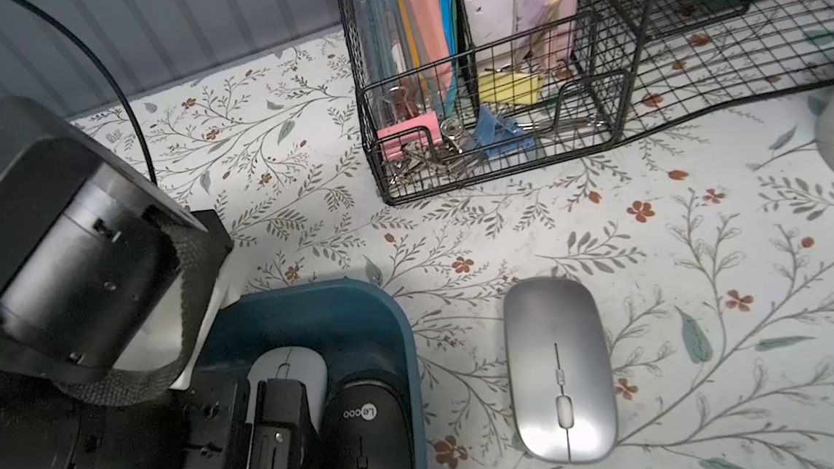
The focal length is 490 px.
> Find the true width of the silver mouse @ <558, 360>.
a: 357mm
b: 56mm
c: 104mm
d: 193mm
b
